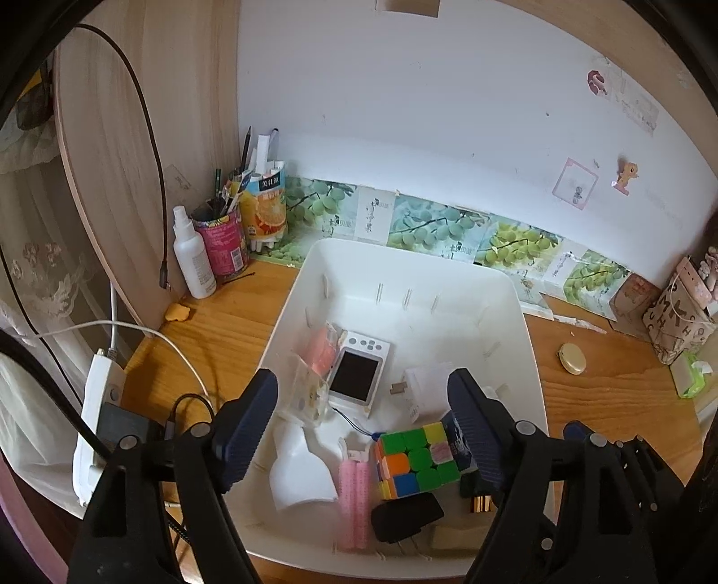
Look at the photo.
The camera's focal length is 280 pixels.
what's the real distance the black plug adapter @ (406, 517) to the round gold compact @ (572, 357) Approximately 324 mm
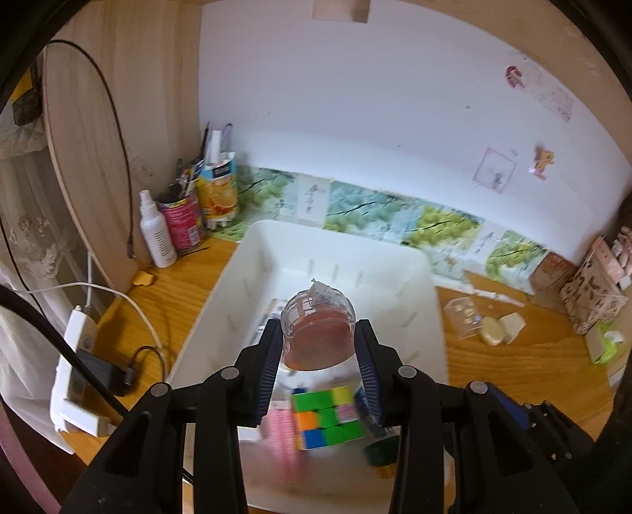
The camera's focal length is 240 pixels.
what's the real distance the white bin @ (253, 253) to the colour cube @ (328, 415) Approximately 226 mm
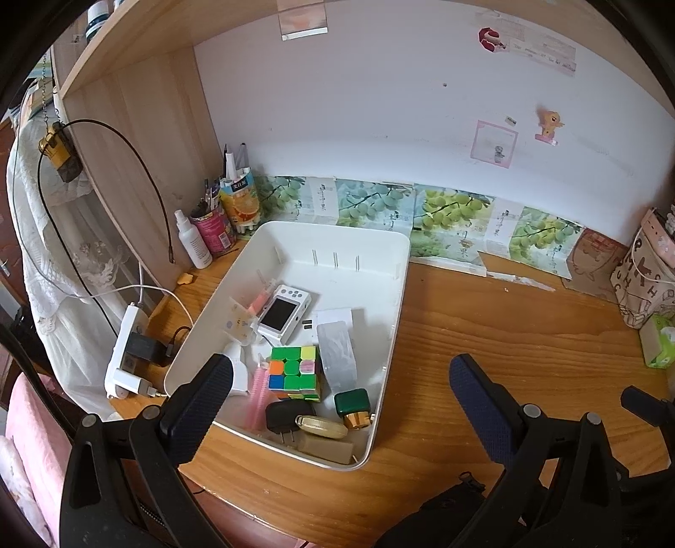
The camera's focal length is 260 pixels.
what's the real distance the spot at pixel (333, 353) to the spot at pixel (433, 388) Approximately 149 mm
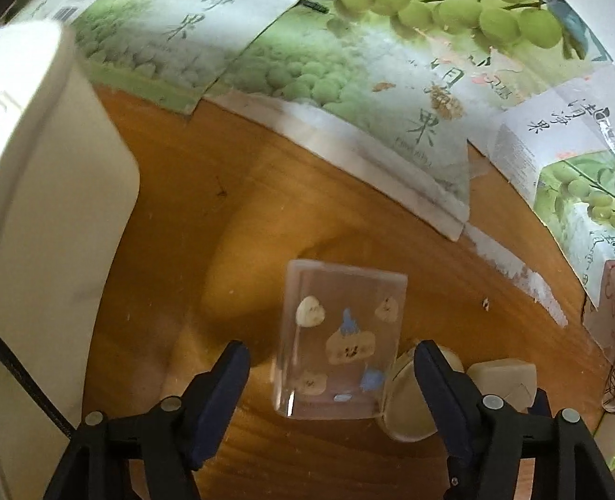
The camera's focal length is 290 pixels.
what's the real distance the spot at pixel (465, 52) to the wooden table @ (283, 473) Approximately 257 mm
